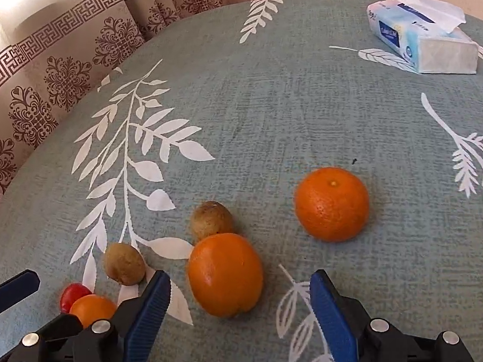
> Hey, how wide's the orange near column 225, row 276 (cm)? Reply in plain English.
I'd say 3.5 cm.
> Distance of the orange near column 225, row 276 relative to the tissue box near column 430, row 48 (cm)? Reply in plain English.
About 26.9 cm, straight-line.
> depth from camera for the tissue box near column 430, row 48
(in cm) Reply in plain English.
Somewhere near 16.2 cm.
